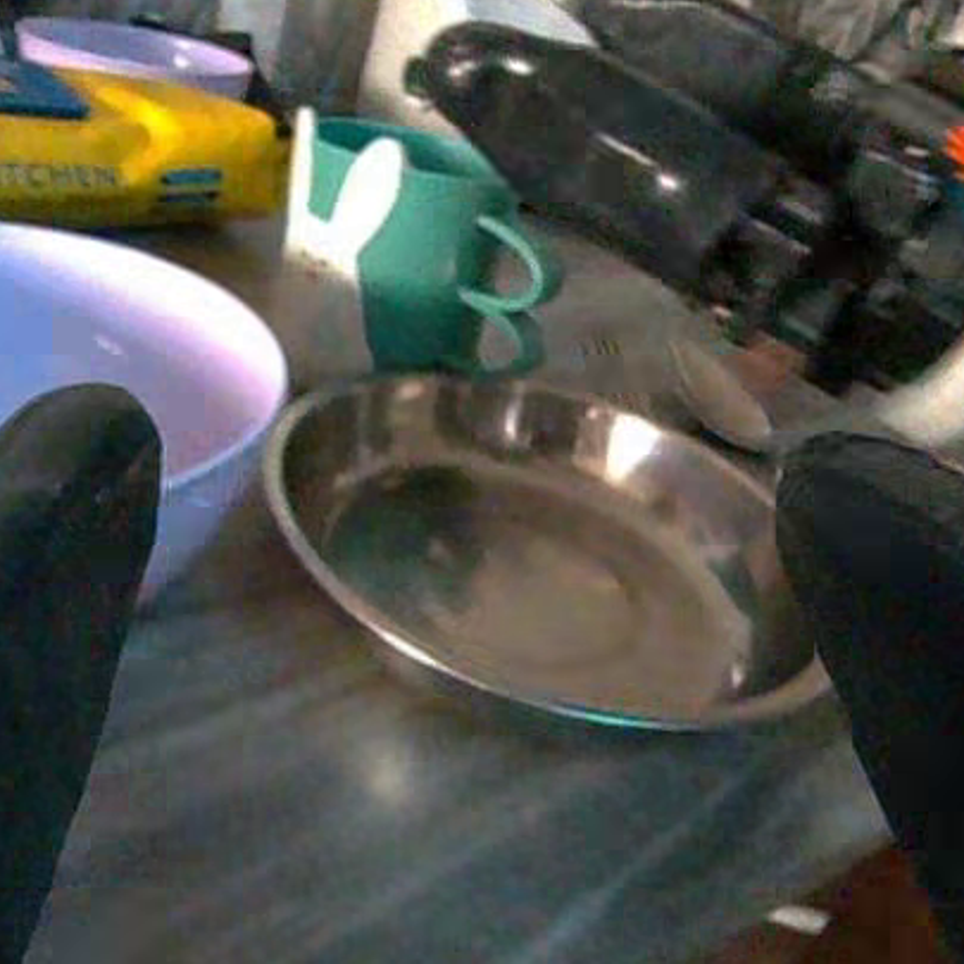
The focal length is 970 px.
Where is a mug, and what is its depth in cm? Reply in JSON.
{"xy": [403, 215], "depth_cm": 30.3}
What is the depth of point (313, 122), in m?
0.32
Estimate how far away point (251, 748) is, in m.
0.21
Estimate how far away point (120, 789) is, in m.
0.19
